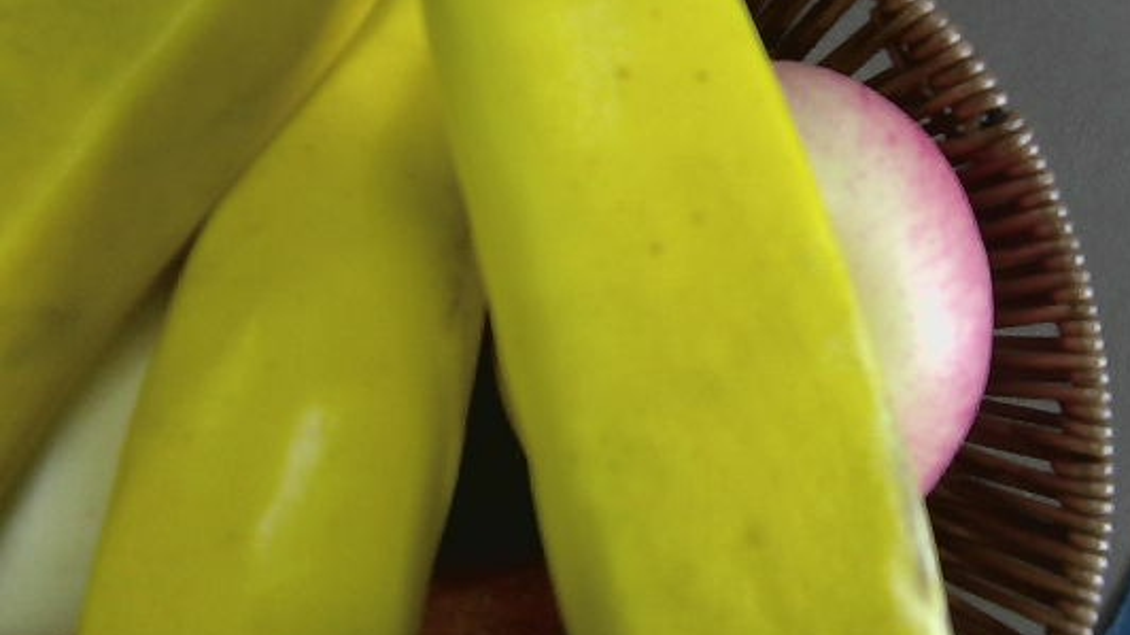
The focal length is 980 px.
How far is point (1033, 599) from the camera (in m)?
0.17
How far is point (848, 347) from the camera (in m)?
0.09
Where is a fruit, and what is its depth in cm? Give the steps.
Location: (899, 207)
Edge pixels: (853, 78), (970, 422)
Size in pixels = √((970 - 853)² + (422 - 78)²) = 363 px
Real size ≈ 5.4 cm
Depth = focal length × real size / size in pixels = 980 × 5.4 / 363 = 14.6 cm
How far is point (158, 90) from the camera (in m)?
0.11
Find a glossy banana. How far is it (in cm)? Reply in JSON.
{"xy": [738, 542], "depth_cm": 7.9}
